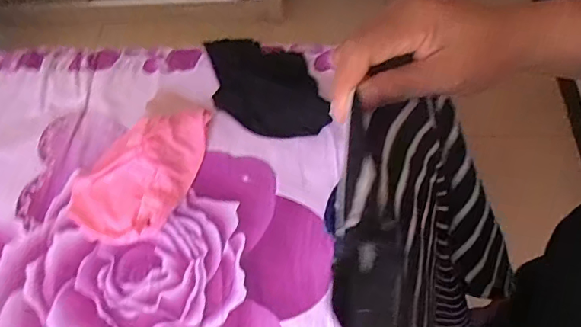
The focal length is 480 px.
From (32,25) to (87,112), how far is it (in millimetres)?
979

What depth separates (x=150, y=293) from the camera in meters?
0.913

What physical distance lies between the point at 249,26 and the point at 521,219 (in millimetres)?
1296

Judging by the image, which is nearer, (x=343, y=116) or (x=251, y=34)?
(x=343, y=116)

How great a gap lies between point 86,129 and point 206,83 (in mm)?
289

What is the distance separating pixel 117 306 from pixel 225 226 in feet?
0.816

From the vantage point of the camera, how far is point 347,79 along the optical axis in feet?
0.996

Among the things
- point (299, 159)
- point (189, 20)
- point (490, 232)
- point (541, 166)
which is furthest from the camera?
point (189, 20)

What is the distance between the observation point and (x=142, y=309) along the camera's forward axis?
901 mm

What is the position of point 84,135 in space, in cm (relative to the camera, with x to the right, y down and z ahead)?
(-46.2, -6.3, 108.3)

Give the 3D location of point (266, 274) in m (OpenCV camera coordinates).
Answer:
(-0.044, 0.209, 0.902)

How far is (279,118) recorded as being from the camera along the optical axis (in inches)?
42.04

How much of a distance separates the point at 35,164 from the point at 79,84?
0.703 feet

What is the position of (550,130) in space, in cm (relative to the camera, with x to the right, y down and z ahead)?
(32.6, -4.1, 59.9)

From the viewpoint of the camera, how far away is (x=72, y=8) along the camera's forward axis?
1763mm

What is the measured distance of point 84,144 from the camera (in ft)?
3.532

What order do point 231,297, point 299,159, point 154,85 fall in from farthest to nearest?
point 154,85, point 299,159, point 231,297

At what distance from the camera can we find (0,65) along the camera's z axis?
116.9cm

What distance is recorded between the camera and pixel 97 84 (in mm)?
1133

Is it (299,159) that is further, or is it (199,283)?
(299,159)

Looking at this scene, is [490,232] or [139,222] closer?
[490,232]

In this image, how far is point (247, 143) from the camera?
1047mm

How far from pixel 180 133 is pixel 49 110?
34.1 cm
